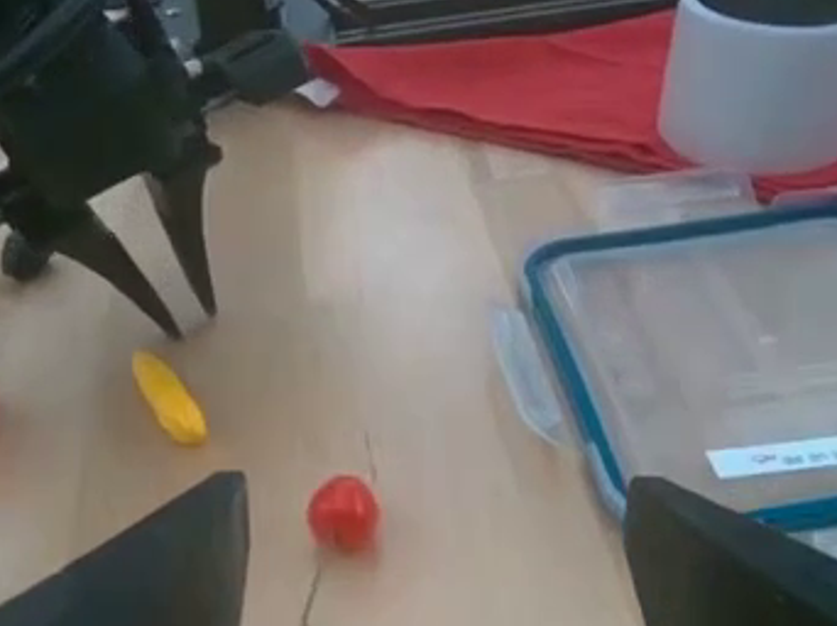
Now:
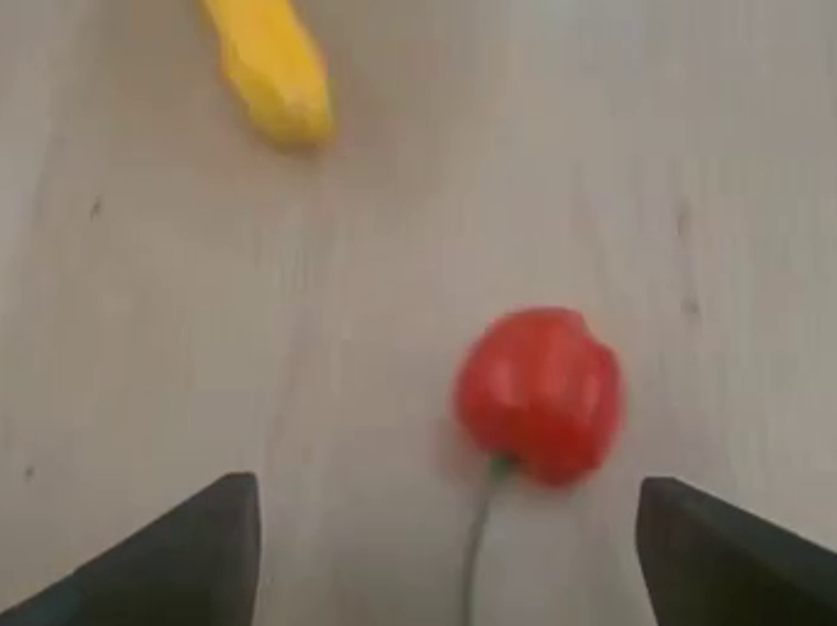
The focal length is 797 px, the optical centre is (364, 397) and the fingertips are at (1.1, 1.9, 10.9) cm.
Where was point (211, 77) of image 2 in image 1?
[152, 426]
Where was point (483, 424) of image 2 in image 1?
[321, 524]
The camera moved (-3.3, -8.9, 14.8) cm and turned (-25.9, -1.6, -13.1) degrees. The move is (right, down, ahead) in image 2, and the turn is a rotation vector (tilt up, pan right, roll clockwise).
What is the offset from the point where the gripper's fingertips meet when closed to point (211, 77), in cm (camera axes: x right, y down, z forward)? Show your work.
In image 1: (152, 426)
Lens distortion: small
With the camera's turn undone = (152, 426) rotated by (25.9, 1.6, 13.1) degrees = (198, -4)
Parallax in y = -4 - 77 = -81 px
Pixels from centre = -4 - 397 = -401 px
Depth = (focal length · move down - pixels from centre · move ahead) / parallax = (797 · (-8.9) - (-401) · 14.8) / (-81) = (-7093.3 - (-5934.8)) / (-81) = -1158.5 / (-81) = 14.3 cm
Right of the camera = (x - centre x) · depth / focal length = (211 - 364) · 14.3 / 797 = -2.7 cm
Down from the camera = (y - centre y) · depth / focal length = (77 - 397) · 14.3 / 797 = -5.7 cm
From the fingertips = (right, down, depth) - fingertips = (-2.7, -5.7, 14.3) - (1.1, 1.9, 10.9) = (-3.8, -7.6, 3.4) cm
Is that point where the fingertips would close? no
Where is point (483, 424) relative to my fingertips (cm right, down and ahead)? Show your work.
In image 1: (321, 524)
Lens distortion: small
With the camera's turn undone = (321, 524) rotated by (25.9, 1.6, 13.1) degrees = (356, 148)
Parallax in y = 148 - 424 = -276 px
Pixels from centre = 148 - 397 = -249 px
Depth = (focal length · move down - pixels from centre · move ahead) / parallax = (797 · (-8.9) - (-249) · 14.8) / (-276) = (-7093.3 - (-3685.2)) / (-276) = -3408.1 / (-276) = 12.3 cm
Right of the camera = (x - centre x) · depth / focal length = (483 - 364) · 12.3 / 797 = 1.8 cm
Down from the camera = (y - centre y) · depth / focal length = (424 - 397) · 12.3 / 797 = 0.4 cm
From the fingertips = (right, down, depth) - fingertips = (1.8, 0.4, 12.3) - (1.1, 1.9, 10.9) = (0.7, -1.5, 1.4) cm
Is that point where the fingertips would close? no
